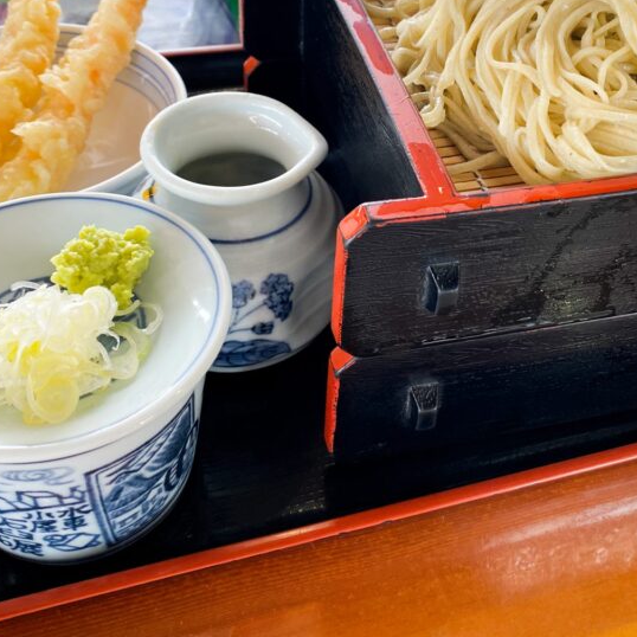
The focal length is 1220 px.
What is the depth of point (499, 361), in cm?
35.9
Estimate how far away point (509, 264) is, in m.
0.33
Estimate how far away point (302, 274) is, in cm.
38.4
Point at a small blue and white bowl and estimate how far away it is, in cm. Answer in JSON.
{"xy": [108, 426], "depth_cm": 30.7}
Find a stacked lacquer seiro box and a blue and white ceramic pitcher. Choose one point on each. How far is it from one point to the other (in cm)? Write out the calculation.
Stacked lacquer seiro box: at (586, 246), depth: about 33.9 cm
Blue and white ceramic pitcher: at (251, 213), depth: about 37.1 cm
Difference across the image: about 9.8 cm
Depth difference = 37.1 - 33.9 = 3.2 cm
Total distance = sqrt(difference across the image^2 + depth difference^2) = sqrt(9.8^2 + 3.2^2) = 10.3 cm
